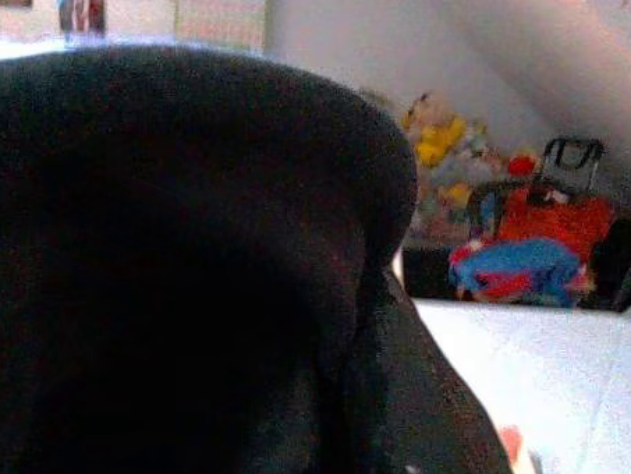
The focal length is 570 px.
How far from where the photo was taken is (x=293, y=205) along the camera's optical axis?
6.4 cm

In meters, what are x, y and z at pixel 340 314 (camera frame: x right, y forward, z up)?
(0.003, 0.067, -0.009)

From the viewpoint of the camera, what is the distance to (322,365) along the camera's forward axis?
0.067 m

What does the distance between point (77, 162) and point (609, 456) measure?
554 millimetres

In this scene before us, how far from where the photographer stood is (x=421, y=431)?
2.32 inches

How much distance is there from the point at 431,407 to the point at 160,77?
0.044m

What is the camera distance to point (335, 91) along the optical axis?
0.061m

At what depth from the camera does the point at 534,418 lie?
0.539 m

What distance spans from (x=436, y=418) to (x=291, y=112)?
0.036 meters

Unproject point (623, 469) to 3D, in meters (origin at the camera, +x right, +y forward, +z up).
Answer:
(0.252, 0.484, -0.191)

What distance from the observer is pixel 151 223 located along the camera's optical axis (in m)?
0.063

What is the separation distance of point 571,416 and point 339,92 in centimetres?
57.6

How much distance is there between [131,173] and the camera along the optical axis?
5.9 centimetres

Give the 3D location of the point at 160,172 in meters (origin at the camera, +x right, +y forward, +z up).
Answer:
(-0.017, 0.059, 0.007)

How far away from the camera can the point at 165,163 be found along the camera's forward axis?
0.193ft

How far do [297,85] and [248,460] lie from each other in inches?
1.57

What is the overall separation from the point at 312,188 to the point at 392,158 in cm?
1.1

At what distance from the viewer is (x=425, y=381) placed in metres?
0.063
